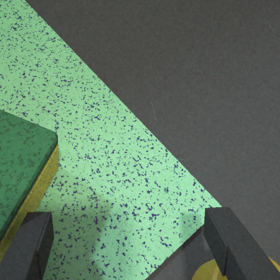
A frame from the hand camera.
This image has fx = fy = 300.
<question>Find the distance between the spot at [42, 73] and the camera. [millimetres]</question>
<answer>around 195 millimetres</answer>
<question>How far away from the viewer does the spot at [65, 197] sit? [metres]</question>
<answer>around 0.155 metres</answer>
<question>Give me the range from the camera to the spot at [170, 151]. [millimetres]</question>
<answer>around 188 millimetres</answer>
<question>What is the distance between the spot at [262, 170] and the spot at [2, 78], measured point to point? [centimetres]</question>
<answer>around 17.6 centimetres</answer>
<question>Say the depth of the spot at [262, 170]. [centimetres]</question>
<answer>around 19.6 centimetres</answer>
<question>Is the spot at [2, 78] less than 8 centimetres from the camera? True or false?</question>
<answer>false</answer>
